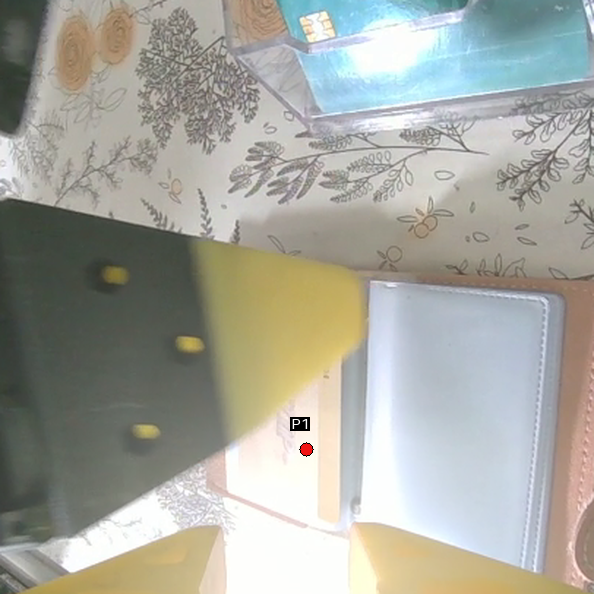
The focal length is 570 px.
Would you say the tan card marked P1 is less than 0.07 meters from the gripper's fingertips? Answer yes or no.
no
